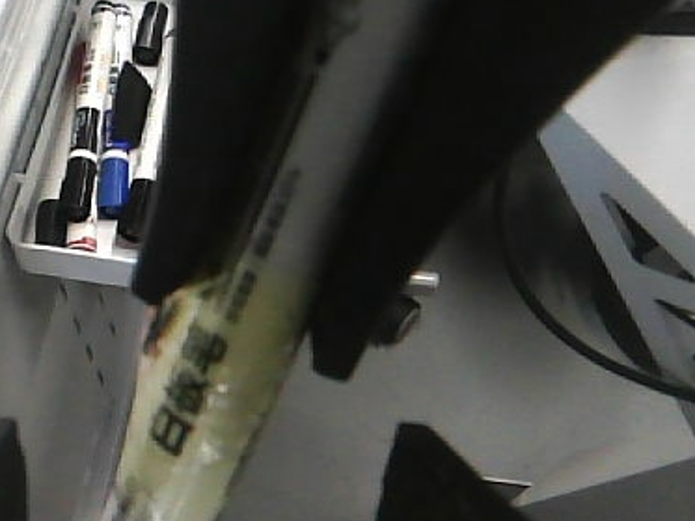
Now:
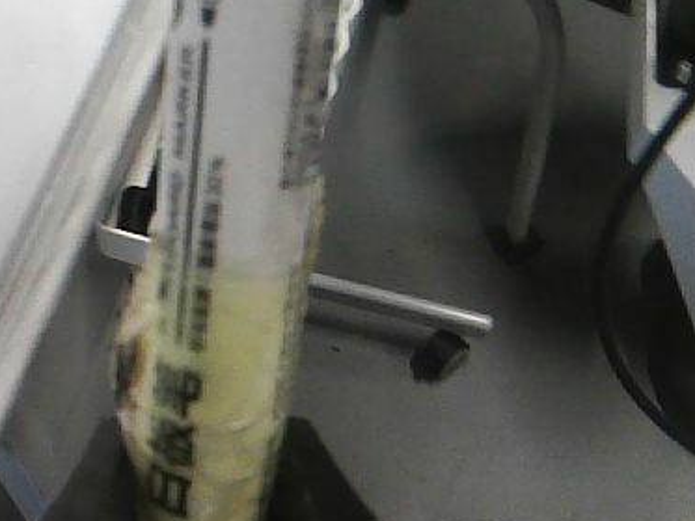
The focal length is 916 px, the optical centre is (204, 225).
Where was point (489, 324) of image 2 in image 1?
[435, 281]
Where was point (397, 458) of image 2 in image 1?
[363, 422]
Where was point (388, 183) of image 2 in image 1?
hidden
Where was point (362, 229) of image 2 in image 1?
hidden
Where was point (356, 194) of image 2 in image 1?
hidden
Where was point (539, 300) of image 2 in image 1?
[483, 250]
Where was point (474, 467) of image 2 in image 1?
[438, 421]
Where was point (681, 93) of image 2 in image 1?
hidden
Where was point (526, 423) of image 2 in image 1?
[483, 371]
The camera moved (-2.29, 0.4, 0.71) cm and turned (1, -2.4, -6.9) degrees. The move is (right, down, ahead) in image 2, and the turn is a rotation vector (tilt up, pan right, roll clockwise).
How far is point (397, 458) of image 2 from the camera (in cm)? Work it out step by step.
Same point in image 1: (363, 422)
Lens distortion: small
Corrected for the turn = (363, 422) rotated by (-1, 2.4, 6.9) degrees = (377, 461)
Shift in x = 377 - 397 = -20 px
Pixels from centre = 377 - 204 = 173 px
Depth = (focal length * move right - pixels from centre * move ahead) / shift = (916 * (-2.29) - 173 * 0.71) / (-20) = (-2097.64 - 122.83) / (-20) = -2220.47 / (-20) = 111.0 cm
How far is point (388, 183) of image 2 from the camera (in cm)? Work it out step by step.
Same point in image 1: hidden, so can't triangulate
Depth by eye ≈ 133.9 cm
